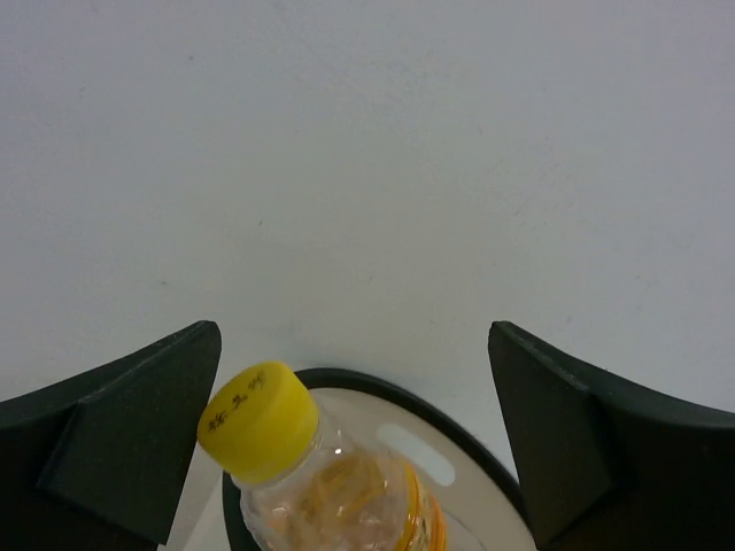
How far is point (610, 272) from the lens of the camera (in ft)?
1.07

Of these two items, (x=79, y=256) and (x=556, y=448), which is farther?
(x=79, y=256)

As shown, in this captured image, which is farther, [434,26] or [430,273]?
[430,273]

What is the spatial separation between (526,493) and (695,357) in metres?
0.40

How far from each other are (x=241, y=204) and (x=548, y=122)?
174mm

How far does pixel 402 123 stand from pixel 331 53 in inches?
1.88

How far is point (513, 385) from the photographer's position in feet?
0.41

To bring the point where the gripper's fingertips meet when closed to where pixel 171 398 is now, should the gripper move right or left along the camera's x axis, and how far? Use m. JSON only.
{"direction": "left", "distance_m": 0.046}

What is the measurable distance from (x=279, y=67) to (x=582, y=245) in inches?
8.84

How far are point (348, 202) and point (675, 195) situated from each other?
0.777 ft

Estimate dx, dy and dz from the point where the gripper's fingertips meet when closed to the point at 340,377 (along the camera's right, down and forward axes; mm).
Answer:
(-13, 43, 129)

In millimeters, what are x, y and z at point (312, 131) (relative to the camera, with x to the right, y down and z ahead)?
(-27, -71, 213)

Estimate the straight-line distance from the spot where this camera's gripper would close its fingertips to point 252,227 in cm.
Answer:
10.3

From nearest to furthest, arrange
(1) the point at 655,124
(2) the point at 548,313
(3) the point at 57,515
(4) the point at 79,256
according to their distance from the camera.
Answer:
1. (3) the point at 57,515
2. (4) the point at 79,256
3. (1) the point at 655,124
4. (2) the point at 548,313

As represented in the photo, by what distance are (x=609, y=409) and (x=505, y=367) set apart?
5.7 centimetres

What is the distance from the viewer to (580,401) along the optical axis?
8.5cm

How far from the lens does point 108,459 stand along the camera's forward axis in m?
0.09

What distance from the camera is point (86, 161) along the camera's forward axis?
0.19 metres

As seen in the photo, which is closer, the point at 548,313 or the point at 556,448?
the point at 556,448

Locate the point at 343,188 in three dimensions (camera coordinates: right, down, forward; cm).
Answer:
(-1.4, -4.8, 23.1)

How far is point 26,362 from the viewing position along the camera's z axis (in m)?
0.22

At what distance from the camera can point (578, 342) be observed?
13.89 inches

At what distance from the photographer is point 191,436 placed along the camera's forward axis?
0.13m

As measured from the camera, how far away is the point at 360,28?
0.20 metres

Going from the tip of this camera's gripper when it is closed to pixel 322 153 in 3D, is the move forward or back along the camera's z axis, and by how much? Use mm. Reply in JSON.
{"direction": "forward", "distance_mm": 69}

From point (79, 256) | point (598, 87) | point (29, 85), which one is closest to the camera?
point (29, 85)

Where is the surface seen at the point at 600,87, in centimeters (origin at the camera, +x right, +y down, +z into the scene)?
(13.0, -11.0, 25.1)
